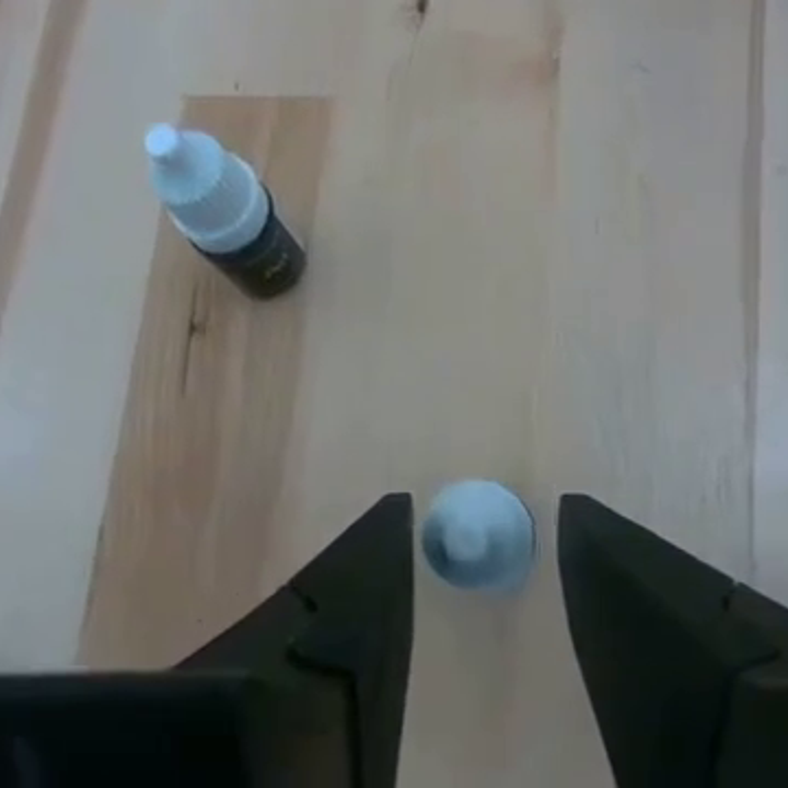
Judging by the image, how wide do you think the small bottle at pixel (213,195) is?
17 mm

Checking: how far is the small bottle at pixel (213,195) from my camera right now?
122 mm

